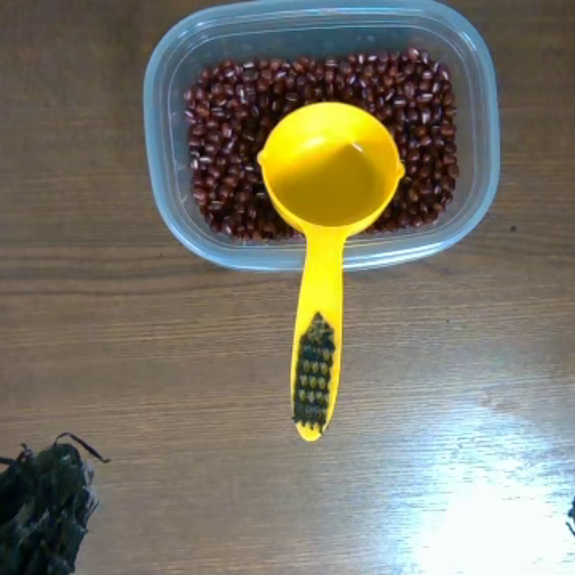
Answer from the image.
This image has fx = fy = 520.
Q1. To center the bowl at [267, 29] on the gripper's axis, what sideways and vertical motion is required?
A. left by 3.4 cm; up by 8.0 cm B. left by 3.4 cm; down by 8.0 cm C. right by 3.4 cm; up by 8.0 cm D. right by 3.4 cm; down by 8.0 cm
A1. A.

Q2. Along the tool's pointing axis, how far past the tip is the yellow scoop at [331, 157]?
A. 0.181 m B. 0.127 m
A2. A.

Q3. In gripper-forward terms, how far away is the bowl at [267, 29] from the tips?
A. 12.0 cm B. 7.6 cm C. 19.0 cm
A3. C.

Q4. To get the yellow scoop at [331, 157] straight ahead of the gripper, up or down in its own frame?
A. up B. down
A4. A.

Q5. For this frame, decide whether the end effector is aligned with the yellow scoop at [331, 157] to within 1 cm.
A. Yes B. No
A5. B.

